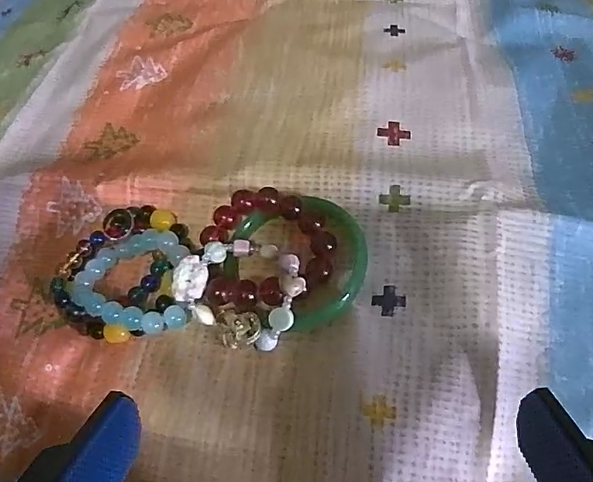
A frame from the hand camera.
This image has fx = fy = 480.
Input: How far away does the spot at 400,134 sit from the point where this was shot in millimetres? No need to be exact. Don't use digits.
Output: Two hundred seventy-seven millimetres.
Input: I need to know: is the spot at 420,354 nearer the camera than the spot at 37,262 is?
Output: Yes.
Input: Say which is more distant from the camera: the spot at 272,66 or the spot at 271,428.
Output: The spot at 272,66.
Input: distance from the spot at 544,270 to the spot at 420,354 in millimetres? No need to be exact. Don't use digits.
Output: Seventy-nine millimetres.
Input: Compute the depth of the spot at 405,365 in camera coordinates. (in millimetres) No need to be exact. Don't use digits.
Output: Two hundred two millimetres.
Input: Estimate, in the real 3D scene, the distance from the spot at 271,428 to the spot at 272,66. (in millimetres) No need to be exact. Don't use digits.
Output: Two hundred forty-one millimetres.
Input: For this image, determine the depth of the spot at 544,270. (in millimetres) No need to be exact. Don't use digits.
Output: Two hundred sixteen millimetres.
